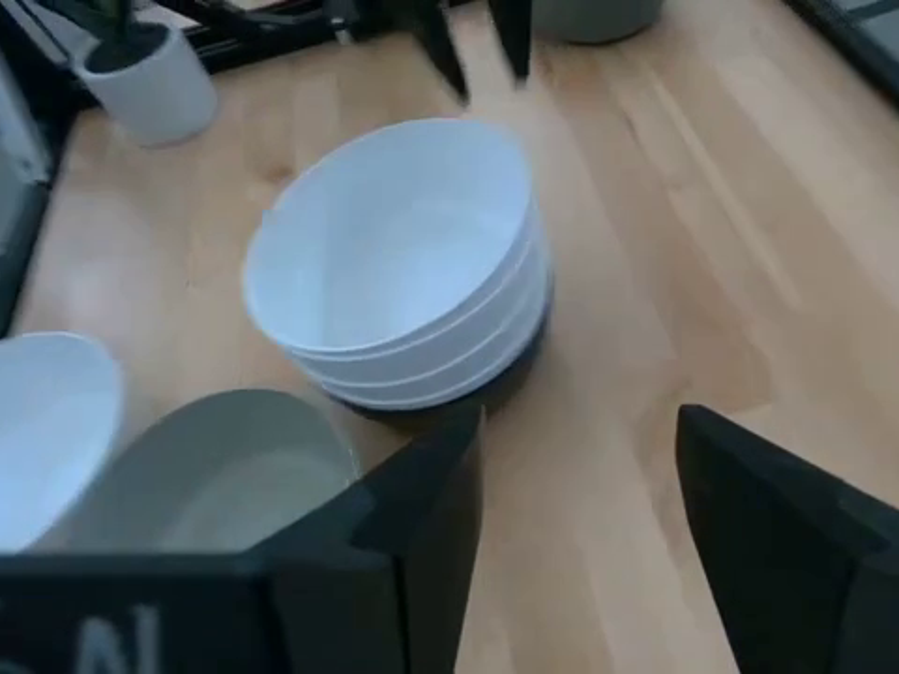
The remaining forward travel before the fingers are even with the top white bowl at x=388, y=234 is 0.27 m.
From the hand's current position, the top white bowl at x=388, y=234 is to the left.
